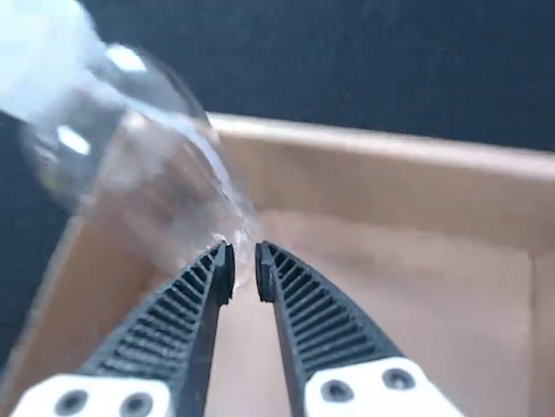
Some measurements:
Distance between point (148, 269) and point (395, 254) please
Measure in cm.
10.4
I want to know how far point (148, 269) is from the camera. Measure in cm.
17.2
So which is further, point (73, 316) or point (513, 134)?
point (513, 134)
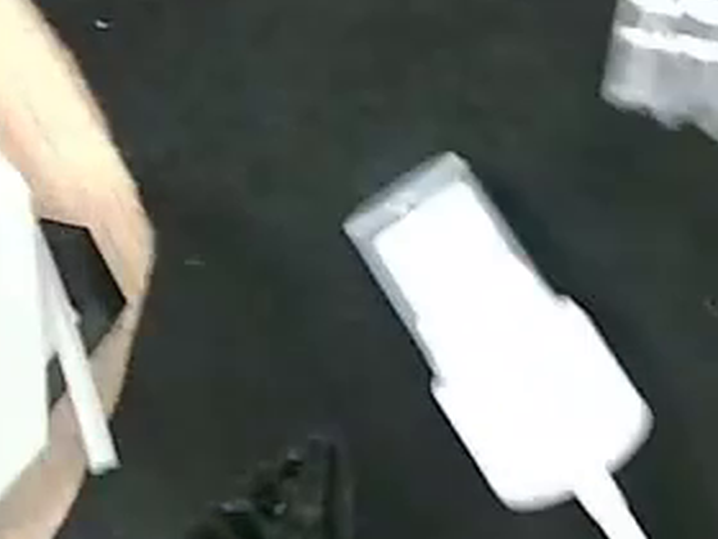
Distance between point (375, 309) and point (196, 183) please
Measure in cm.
3.0
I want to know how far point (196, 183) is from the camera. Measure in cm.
16.3
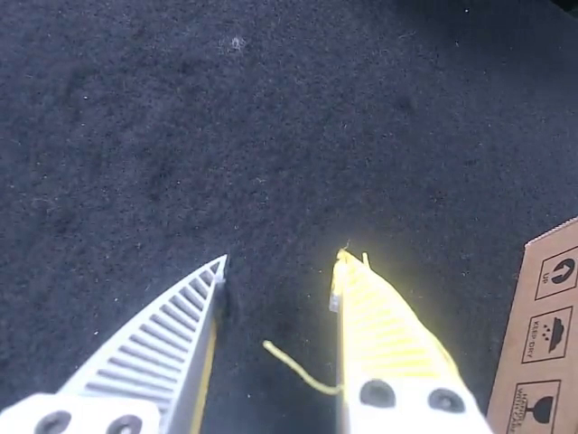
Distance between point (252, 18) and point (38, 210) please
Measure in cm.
15.4
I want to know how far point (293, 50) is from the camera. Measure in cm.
23.3
